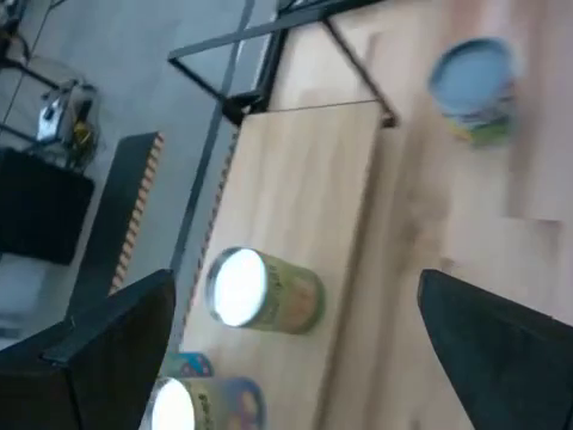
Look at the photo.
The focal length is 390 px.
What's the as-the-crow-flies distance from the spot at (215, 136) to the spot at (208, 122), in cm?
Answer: It's about 13.7 cm.
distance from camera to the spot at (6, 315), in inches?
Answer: Depth: 102.7 in.
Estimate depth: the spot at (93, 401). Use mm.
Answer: Looks like 63 mm.
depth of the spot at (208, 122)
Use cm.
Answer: It's roughly 209.1 cm from the lens.
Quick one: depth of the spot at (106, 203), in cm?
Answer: Estimated at 236.3 cm.
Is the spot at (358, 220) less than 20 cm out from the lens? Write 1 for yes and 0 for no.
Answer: 0
